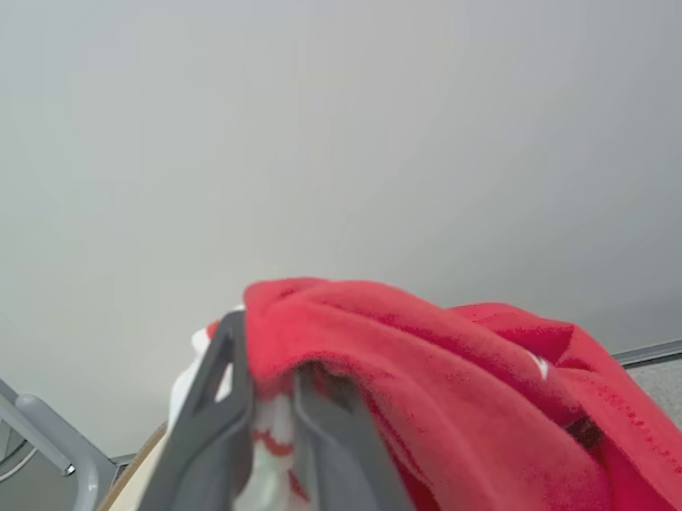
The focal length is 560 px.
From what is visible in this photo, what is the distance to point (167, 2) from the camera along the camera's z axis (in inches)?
16.38

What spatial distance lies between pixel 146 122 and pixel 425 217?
0.261 m

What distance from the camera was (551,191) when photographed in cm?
50.2

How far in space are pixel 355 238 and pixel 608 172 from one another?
0.219 meters

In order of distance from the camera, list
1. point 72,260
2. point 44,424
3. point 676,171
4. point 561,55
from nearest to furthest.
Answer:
point 561,55
point 676,171
point 72,260
point 44,424

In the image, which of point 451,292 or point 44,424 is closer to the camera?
point 451,292

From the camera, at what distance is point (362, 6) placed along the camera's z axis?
415 millimetres

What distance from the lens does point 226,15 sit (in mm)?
421

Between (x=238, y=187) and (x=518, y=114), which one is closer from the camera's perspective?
(x=518, y=114)

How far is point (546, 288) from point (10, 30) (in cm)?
52.8

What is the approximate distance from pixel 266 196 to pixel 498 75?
21.6cm

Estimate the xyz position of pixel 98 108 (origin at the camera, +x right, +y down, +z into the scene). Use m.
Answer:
(-0.208, -0.127, 0.469)

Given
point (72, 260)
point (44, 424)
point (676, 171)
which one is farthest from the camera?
point (44, 424)

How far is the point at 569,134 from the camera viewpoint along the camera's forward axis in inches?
18.50

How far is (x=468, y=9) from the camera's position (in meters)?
0.415

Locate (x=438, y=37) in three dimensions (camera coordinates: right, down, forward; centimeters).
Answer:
(7.0, -15.9, 42.7)

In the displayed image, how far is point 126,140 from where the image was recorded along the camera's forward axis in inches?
19.21

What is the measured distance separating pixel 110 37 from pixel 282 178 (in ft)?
0.589

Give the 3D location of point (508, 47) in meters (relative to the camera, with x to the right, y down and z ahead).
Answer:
(0.121, -0.151, 0.430)

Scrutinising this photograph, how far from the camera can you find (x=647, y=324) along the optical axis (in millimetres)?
591

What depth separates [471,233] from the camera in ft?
1.751

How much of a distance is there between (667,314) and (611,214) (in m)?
0.145

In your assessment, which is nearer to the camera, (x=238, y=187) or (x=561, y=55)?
(x=561, y=55)
